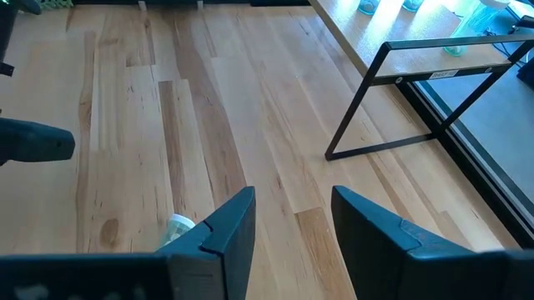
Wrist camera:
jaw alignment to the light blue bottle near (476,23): 198 mm to the right, 80 mm up
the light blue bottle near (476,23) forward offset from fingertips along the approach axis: 208 mm
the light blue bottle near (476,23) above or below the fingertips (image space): above
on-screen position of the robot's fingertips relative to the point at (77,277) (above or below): above
